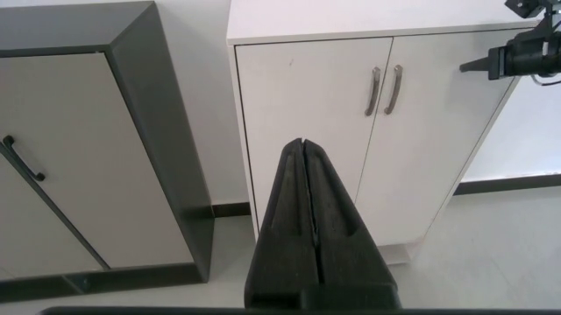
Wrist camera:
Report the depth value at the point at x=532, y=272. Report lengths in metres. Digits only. 1.015
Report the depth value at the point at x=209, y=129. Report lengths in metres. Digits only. 0.909
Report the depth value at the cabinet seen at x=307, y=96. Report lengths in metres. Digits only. 0.534
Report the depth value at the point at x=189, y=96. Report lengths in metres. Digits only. 0.831
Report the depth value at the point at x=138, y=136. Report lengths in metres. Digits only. 0.561
